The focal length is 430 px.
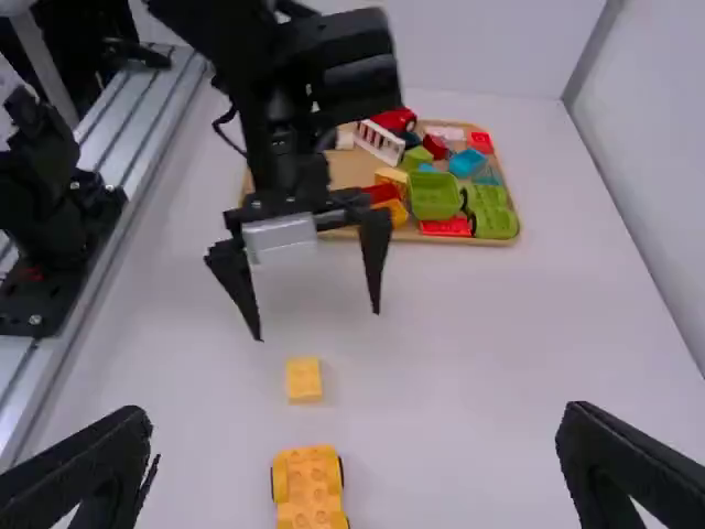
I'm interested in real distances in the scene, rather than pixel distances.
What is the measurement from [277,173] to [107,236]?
0.277m

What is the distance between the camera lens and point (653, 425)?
1.430 ft

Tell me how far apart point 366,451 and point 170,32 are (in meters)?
0.757

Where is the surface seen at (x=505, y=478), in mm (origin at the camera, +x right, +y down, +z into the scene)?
(138, 191, 392)

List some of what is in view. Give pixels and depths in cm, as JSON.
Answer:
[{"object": "red brick", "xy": [446, 228], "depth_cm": 56.4}]

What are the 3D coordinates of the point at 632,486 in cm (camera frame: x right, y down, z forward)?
(4.6, 3.6, 7.1)

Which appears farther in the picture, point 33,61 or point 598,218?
point 33,61

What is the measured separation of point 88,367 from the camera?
0.425 meters

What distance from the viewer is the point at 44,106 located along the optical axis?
35.2 cm

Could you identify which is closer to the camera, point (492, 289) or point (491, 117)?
point (492, 289)

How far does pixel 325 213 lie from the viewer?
306 mm

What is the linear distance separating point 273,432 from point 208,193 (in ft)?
1.119

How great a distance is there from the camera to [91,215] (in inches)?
18.75

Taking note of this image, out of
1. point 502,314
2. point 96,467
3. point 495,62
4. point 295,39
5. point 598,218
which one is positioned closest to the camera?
point 96,467

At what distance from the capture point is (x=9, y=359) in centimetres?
38.6

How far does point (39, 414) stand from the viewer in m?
0.384

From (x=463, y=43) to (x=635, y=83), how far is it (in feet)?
0.923

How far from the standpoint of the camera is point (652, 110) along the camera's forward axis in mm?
618
